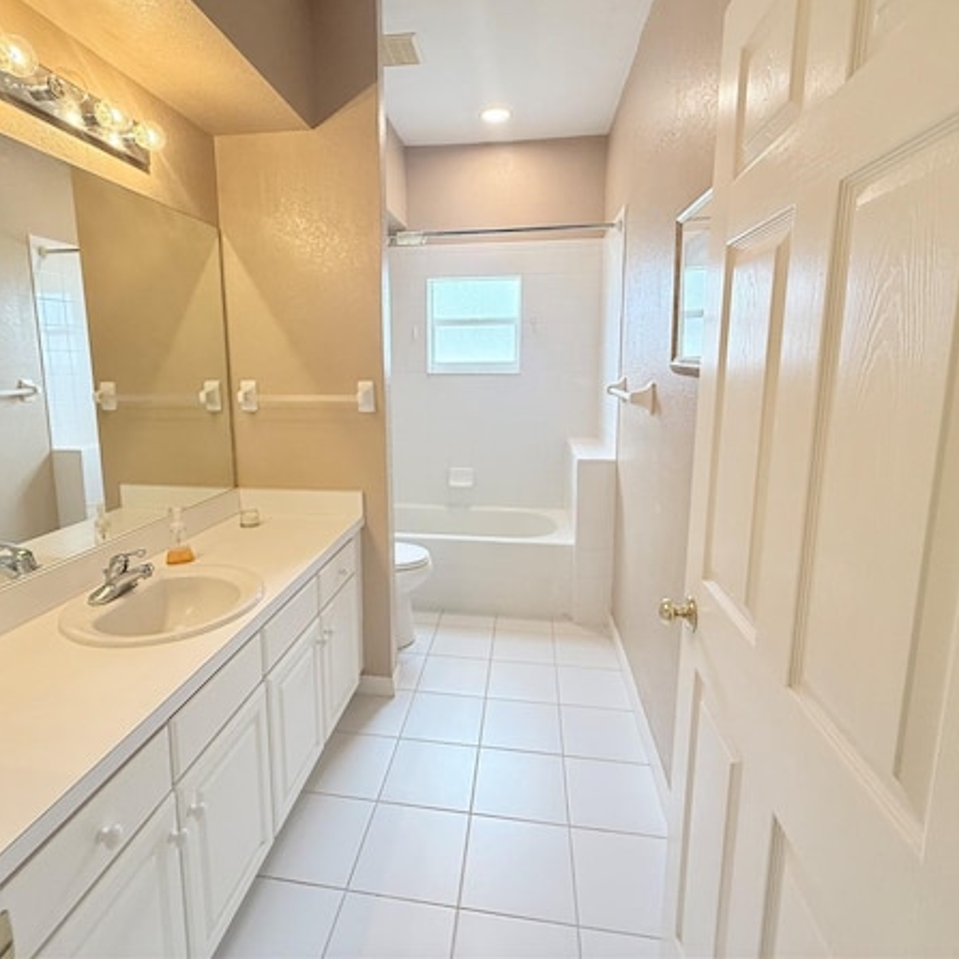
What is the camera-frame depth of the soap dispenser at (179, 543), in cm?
182.6
